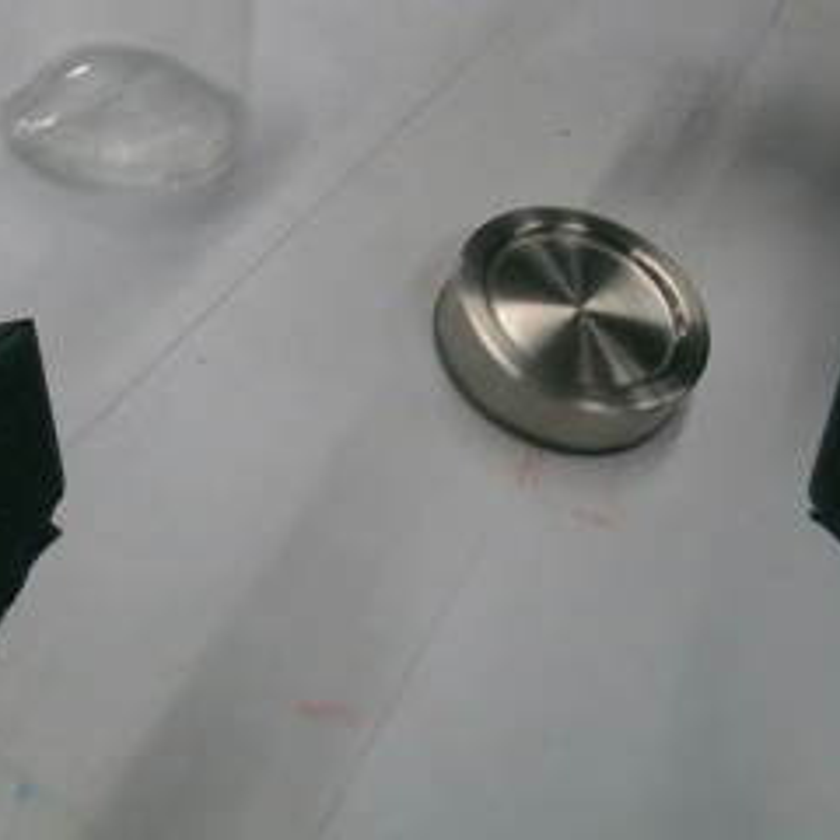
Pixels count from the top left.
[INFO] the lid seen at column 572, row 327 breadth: 7 cm
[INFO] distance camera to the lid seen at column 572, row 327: 20 cm
